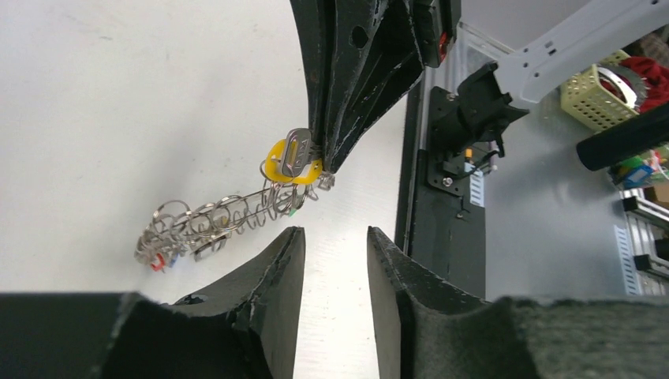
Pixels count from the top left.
Judging from the image, how far is the pinched yellow key located at x=290, y=162 from the surface at x=113, y=224? Roughly is fine.
Just about 273mm.
If I'm looking through this camera, how far away is the pinched yellow key located at x=290, y=162? Roughly is fine.
172mm.
Tell me the distance from the viewpoint to the yellow basket located at x=600, y=90. Roughly is fine.
673mm, roughly.
Camera-wise, the surface at x=113, y=224 or the surface at x=607, y=260, which is closer?
I'd say the surface at x=113, y=224.
So which is further, the surface at x=507, y=74 or the surface at x=409, y=129?
the surface at x=409, y=129
